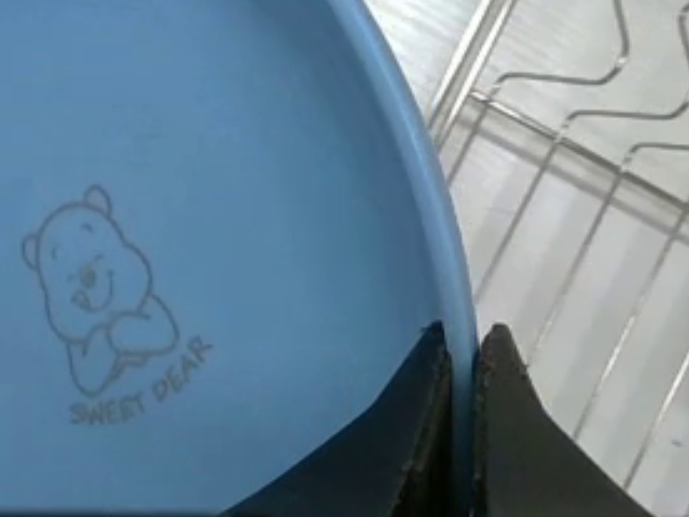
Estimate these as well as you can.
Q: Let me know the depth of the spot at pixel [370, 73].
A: It's 6.0 inches away.
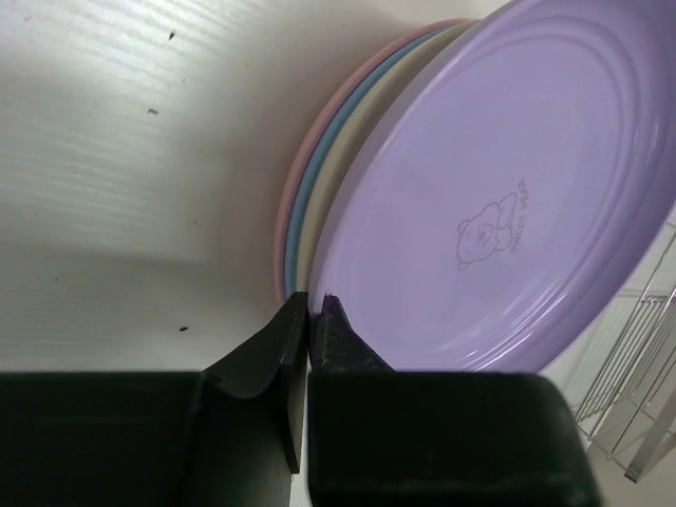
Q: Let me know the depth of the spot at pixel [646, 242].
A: It's 8.9 inches away.
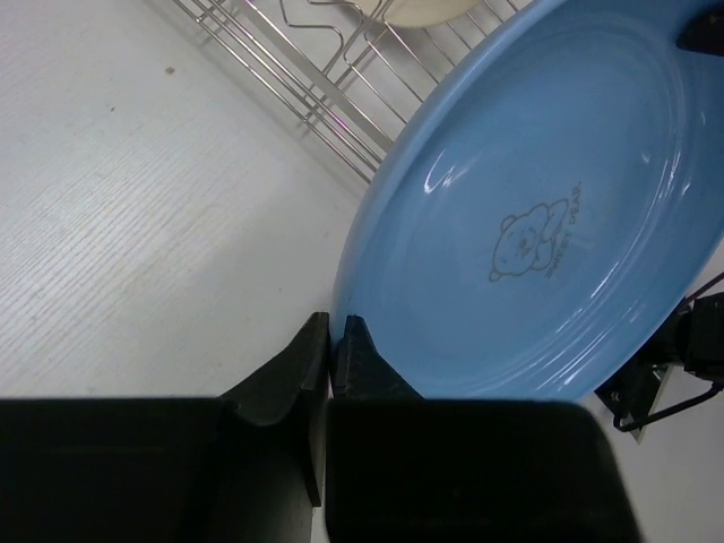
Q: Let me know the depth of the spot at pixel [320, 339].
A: It's 4.7 inches away.
